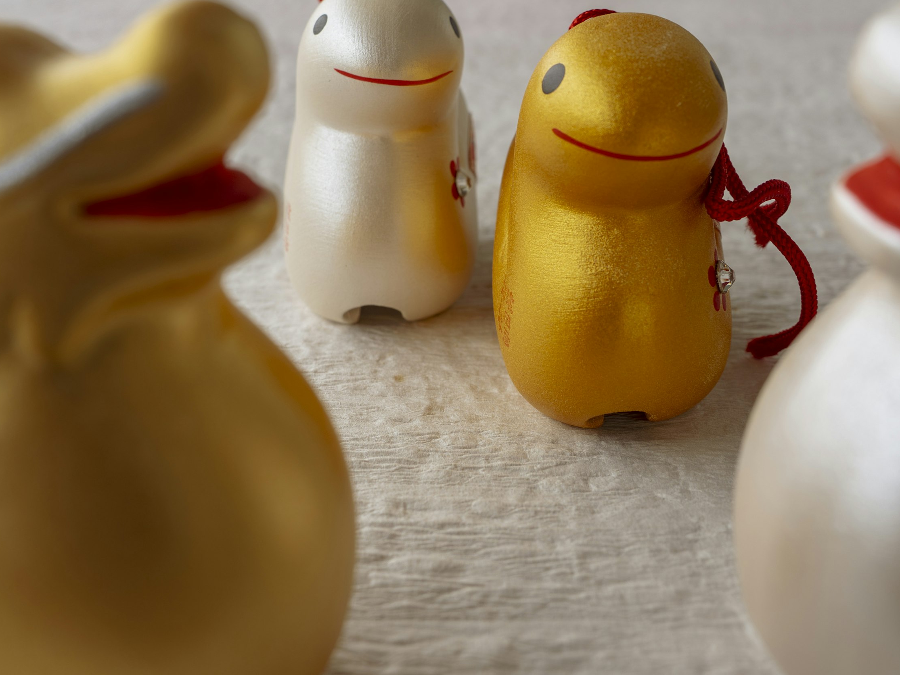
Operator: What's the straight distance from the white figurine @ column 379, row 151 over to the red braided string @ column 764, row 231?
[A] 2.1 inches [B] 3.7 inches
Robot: [A]
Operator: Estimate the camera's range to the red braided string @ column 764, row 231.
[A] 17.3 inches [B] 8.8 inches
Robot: [B]
